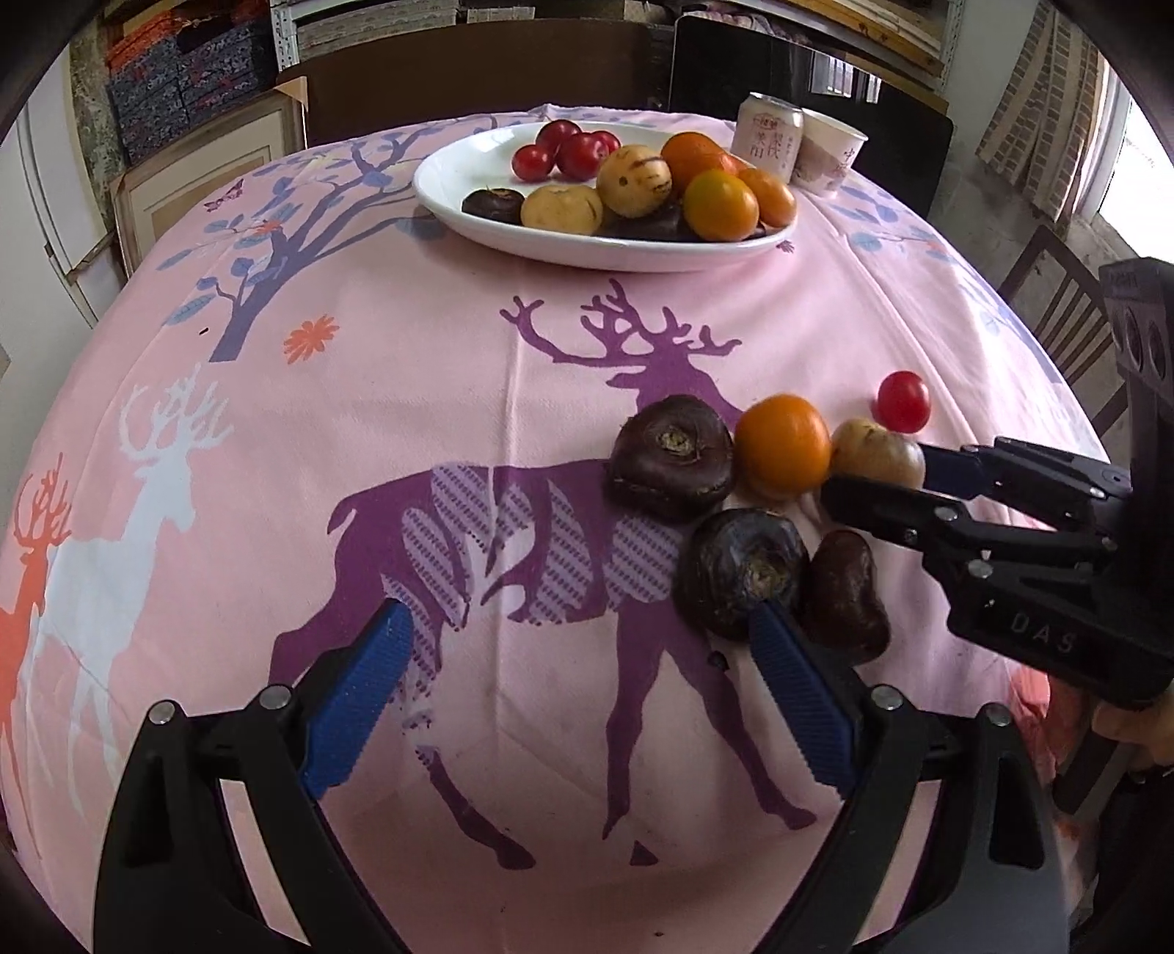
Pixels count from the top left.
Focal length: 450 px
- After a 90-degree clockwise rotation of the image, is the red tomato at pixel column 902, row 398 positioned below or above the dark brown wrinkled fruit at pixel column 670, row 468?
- Below.
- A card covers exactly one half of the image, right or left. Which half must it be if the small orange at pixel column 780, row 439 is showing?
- Left.
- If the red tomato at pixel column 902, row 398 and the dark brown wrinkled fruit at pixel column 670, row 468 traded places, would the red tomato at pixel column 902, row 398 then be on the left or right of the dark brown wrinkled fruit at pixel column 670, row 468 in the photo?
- Left.
